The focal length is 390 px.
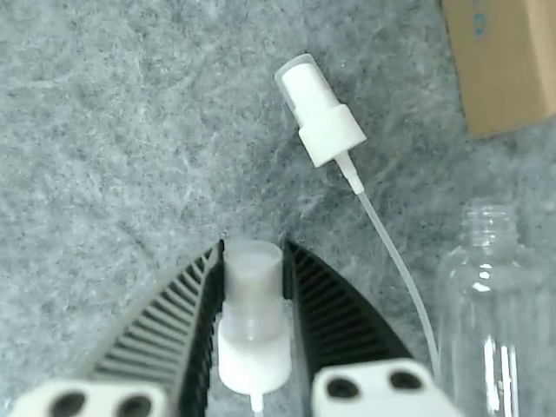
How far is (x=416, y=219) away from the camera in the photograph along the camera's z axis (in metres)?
0.166

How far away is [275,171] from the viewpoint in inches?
6.58

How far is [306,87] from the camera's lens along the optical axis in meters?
0.153

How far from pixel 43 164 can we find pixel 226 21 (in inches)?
3.94

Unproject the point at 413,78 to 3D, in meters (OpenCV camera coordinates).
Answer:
(0.057, -0.056, 0.165)

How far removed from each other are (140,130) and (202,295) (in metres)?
0.093

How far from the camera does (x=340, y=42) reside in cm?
16.6

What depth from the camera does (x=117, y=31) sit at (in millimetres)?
167

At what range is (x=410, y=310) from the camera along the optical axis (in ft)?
0.548

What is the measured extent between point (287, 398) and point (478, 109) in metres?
0.143

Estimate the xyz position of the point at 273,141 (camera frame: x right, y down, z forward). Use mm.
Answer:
(-2, -30, 167)

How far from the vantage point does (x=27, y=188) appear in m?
0.171

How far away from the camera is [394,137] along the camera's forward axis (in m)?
0.165

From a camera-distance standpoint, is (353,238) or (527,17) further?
(353,238)

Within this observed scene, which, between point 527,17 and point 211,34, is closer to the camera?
point 527,17

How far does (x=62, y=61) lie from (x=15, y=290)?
10.2 cm

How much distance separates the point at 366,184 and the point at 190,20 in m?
0.102

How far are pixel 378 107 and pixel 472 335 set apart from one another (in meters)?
0.104

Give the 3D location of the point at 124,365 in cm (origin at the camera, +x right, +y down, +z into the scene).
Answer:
(-3.2, 3.2, 8.2)

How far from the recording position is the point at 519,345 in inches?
6.52

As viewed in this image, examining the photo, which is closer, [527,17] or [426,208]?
[527,17]
